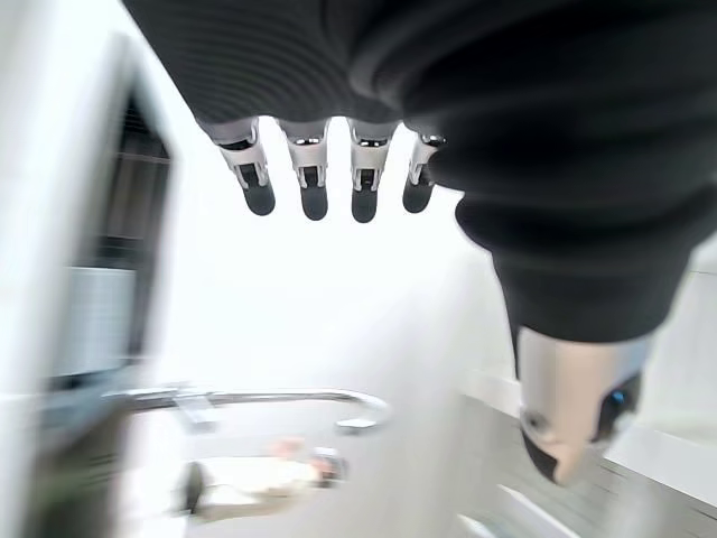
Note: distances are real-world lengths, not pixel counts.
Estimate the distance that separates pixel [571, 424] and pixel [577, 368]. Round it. Roughly 3 cm.
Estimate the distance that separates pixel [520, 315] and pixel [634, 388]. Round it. Roughly 5 cm.
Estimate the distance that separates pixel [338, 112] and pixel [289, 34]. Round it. Roughly 2 cm.
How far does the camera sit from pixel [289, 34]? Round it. Approximately 5 cm.
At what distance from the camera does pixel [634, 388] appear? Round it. The depth is 10 cm.
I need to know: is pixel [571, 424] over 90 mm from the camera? Yes
